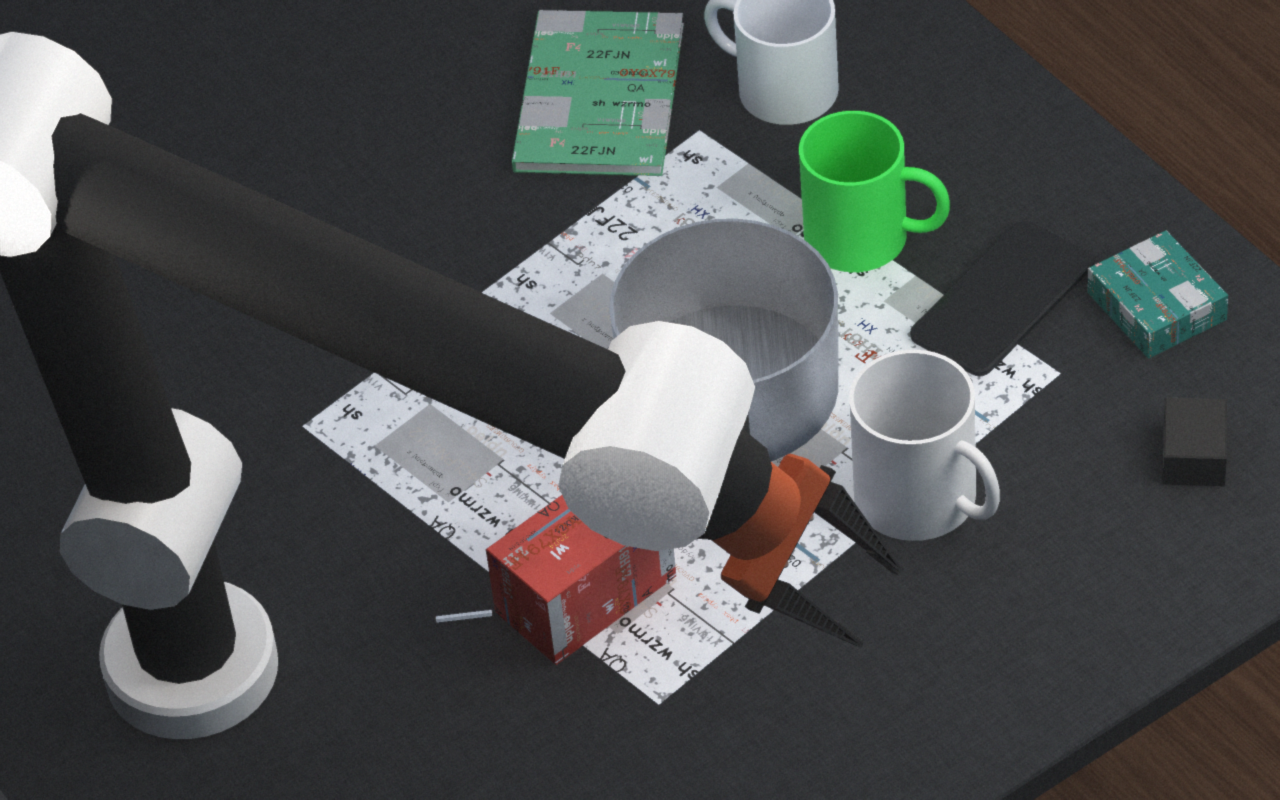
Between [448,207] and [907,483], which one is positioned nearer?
[907,483]

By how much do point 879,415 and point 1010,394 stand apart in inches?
4.93

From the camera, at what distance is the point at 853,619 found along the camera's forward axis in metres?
2.940

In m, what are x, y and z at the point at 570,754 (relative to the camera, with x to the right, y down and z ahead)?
(-0.049, 0.250, 2.878)

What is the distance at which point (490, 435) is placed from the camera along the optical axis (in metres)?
3.079

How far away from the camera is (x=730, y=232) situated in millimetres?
3086

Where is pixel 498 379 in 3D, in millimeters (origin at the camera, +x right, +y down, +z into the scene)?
(-86, -12, 2478)

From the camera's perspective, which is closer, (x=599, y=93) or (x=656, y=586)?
(x=656, y=586)

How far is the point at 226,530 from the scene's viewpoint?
119.54 inches

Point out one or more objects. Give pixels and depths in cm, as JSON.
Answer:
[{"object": "box", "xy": [569, 579], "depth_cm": 288.7}]

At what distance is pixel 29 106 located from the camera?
8.269ft

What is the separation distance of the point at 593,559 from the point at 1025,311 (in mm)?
432

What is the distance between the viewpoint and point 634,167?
3246 mm

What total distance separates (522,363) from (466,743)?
1.622 ft

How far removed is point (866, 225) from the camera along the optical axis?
10.255 feet

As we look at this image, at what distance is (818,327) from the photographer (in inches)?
122.26

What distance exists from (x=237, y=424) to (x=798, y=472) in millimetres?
670
